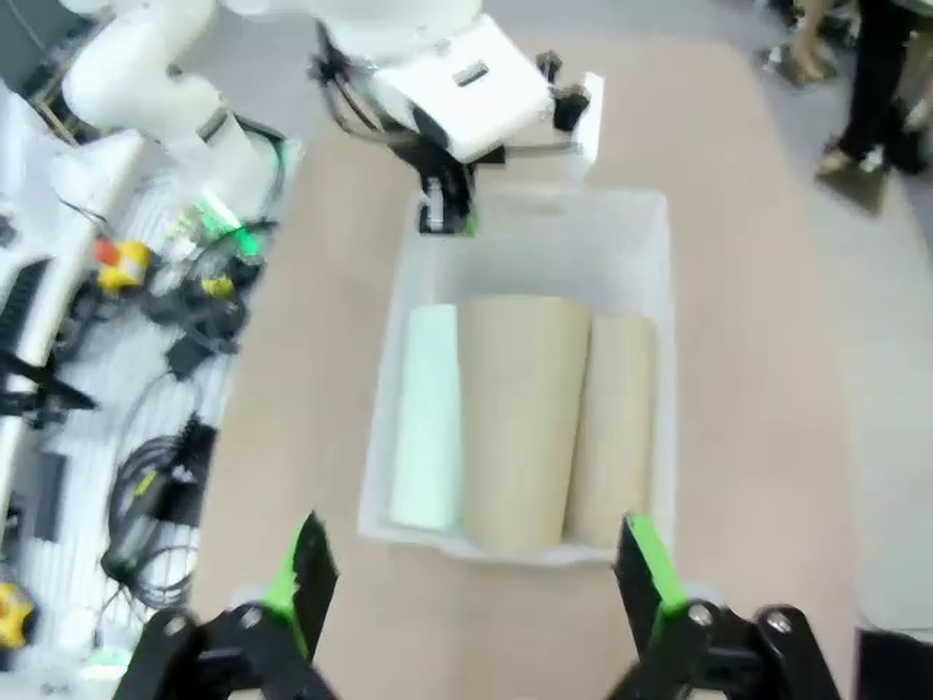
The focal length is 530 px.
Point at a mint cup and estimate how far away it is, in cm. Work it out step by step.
Pixel: (432, 414)
Opposite edges: (425, 529), (432, 306)
Apparent size = √((432 − 425)² + (529 − 306)²) = 223 px
Actual size ≈ 15.6 cm
Depth = focal length × actual size ÷ apparent size = 530 × 15.6 ÷ 223 = 37.1 cm
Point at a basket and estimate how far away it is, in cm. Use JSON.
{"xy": [665, 292], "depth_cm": 36.8}
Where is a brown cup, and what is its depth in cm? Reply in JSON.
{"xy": [525, 414], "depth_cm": 30.0}
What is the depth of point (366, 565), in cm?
41.1
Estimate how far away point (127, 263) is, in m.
0.731
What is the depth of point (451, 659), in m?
0.371
